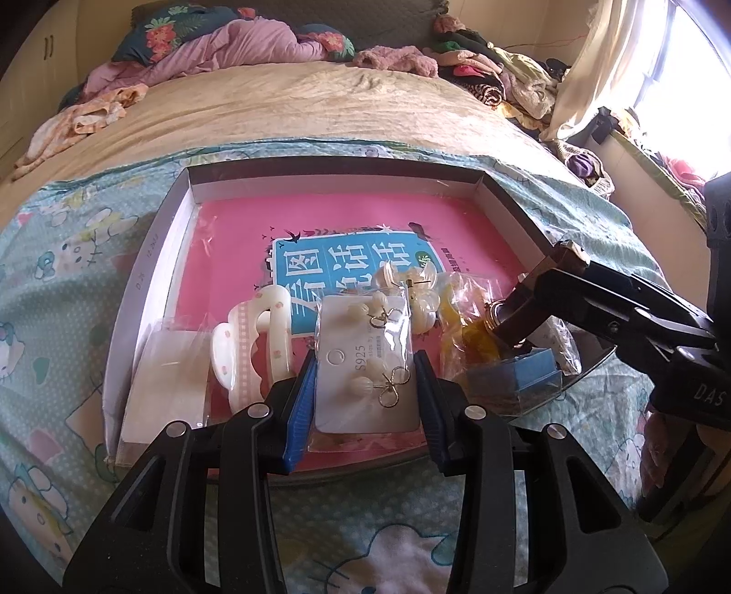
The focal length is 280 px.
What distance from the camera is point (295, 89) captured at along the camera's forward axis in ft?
1.754

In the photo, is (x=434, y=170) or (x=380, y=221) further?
(x=434, y=170)

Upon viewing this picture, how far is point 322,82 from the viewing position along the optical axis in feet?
2.023

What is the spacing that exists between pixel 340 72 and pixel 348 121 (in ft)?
2.118

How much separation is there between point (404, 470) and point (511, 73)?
1943 mm

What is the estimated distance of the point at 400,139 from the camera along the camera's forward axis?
14.91 inches

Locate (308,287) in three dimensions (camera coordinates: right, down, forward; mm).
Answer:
(-36, -2, 175)

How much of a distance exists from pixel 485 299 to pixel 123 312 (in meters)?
0.215

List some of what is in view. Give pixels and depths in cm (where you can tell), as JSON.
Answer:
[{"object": "tan blanket", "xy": [283, 101], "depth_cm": 45.5}, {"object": "flat clear packet", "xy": [169, 379]}, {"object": "pale blue cartoon-cat print sheet", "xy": [60, 283]}, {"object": "white flower-shaped hair clip", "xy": [421, 293], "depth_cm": 15.6}, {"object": "blue title panel", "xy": [327, 262], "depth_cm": 19.1}]

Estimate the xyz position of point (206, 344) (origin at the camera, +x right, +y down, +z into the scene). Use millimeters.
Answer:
(-79, 26, 123)

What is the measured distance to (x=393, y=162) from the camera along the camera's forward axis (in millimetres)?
246

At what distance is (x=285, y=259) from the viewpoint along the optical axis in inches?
7.45

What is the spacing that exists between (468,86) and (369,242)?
1551 millimetres

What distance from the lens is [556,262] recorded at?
0.114 meters

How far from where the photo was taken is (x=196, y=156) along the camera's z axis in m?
0.269

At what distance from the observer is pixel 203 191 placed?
0.208 metres

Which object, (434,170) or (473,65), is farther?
(473,65)
